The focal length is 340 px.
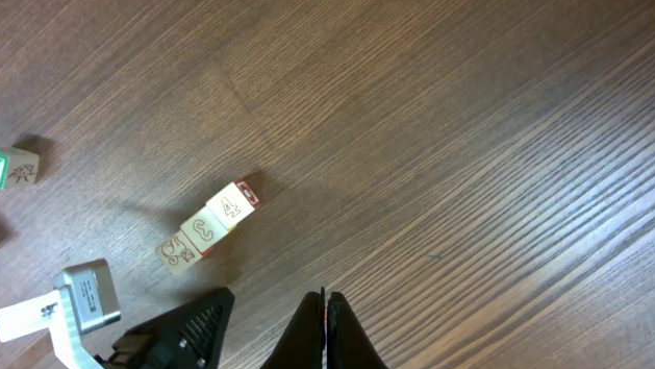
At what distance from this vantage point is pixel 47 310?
20.0 cm

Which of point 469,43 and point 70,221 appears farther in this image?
point 70,221

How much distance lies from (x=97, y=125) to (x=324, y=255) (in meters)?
0.24

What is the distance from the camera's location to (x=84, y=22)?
29.2 centimetres

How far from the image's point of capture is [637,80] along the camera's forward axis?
289mm

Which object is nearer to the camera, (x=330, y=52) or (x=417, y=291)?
(x=330, y=52)

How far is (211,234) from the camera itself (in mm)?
278

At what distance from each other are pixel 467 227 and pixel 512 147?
0.266 ft

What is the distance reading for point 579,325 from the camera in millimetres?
314

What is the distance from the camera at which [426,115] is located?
295mm

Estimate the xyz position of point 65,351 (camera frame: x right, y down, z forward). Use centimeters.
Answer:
(-15.6, 10.0, 19.8)

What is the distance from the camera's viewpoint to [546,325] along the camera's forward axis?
0.31 meters

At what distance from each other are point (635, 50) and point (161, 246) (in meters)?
0.43

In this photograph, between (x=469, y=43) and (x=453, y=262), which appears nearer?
(x=469, y=43)

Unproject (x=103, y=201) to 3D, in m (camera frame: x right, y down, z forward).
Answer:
(-0.207, 0.016, 0.309)

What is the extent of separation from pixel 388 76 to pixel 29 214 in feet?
1.16

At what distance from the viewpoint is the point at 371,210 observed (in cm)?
30.4

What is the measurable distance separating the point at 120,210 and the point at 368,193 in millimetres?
229

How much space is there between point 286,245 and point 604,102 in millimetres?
305

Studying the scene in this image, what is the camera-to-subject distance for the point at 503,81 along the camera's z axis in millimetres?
290

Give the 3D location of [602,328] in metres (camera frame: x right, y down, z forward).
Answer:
(0.256, 0.134, 0.314)
